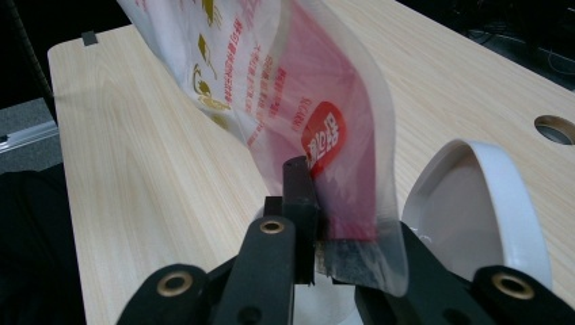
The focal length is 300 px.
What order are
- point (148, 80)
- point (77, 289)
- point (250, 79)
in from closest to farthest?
point (250, 79) < point (77, 289) < point (148, 80)

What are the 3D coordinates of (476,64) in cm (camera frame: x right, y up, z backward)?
(27.8, 14.4, -42.9)

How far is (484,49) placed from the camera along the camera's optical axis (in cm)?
45.4

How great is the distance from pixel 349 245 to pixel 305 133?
0.153ft

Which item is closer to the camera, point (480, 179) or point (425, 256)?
point (425, 256)

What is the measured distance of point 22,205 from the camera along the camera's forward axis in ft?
1.235

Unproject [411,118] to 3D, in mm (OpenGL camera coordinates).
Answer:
(154, 54, -363)

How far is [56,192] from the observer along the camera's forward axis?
0.395 m

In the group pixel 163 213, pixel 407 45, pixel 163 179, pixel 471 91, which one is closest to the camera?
pixel 163 213

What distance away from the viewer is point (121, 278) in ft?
0.825

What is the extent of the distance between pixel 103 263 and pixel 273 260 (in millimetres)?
262

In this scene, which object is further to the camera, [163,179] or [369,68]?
[163,179]

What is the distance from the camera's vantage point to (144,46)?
479 mm

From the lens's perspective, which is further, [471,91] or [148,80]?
[148,80]

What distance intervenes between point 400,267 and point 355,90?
0.042 m

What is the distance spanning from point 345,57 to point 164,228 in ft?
0.849

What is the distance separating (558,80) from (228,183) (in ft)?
5.621

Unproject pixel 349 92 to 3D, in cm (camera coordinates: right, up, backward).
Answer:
(1.6, 1.8, -7.6)

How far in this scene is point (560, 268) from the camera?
0.248 meters

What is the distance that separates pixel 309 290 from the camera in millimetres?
241

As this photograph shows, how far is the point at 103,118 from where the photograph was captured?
37.6cm

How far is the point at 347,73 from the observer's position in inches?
2.97

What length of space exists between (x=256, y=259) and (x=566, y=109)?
0.477 m
